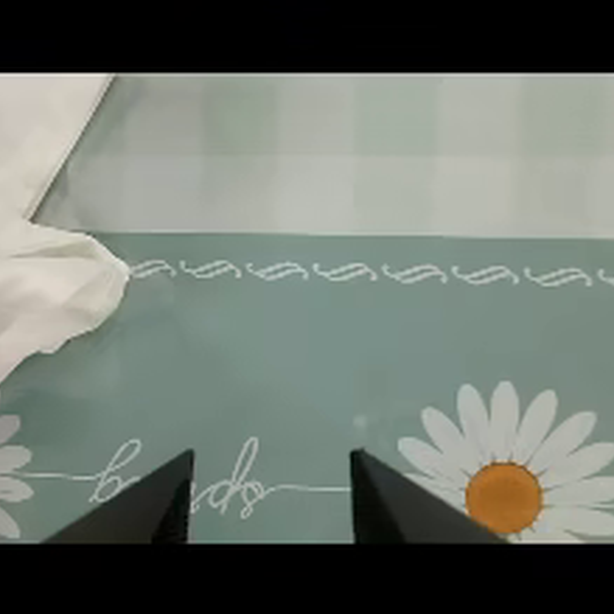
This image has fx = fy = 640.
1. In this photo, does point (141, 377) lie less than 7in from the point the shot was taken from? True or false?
False.
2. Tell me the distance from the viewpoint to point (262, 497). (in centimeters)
Approximately 34.5cm.
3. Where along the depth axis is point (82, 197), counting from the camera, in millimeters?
349mm.
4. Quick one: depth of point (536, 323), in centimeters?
I'd estimate 33.5cm.
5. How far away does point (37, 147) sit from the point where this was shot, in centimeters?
It's about 34.9cm away.
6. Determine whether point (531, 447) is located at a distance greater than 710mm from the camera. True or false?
False.
